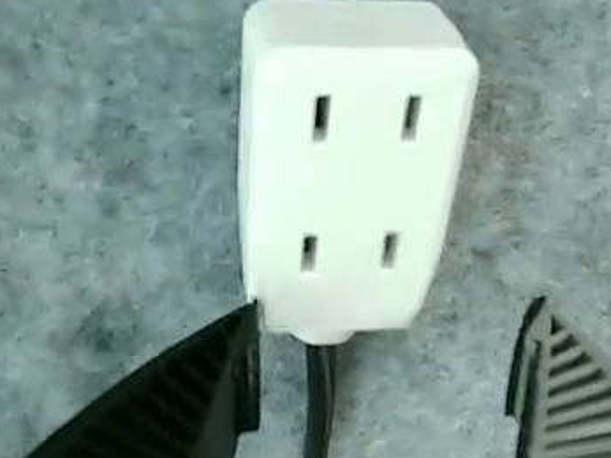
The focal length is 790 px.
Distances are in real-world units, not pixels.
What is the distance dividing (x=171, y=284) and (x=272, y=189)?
0.127 feet

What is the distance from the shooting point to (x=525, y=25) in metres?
0.122

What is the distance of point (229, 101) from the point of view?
0.399 ft

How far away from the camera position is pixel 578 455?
3.65 inches

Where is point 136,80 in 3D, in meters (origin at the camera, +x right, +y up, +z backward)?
(-0.025, 0.022, -0.118)

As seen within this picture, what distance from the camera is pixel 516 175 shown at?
0.137 metres

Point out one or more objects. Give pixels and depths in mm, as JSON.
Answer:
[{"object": "white double outlet socket", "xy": [353, 162], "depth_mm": 107}]

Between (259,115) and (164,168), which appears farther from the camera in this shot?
(164,168)

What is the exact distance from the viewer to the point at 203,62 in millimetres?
118

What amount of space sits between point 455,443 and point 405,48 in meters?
0.101

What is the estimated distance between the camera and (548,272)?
150 mm

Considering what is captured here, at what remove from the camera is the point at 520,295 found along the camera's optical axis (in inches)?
5.98

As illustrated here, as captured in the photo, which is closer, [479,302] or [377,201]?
[377,201]

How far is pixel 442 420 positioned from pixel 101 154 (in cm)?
9.1

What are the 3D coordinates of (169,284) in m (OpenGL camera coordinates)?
(-0.024, -0.010, -0.139)

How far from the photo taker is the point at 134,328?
5.64 inches

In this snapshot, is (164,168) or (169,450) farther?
(164,168)
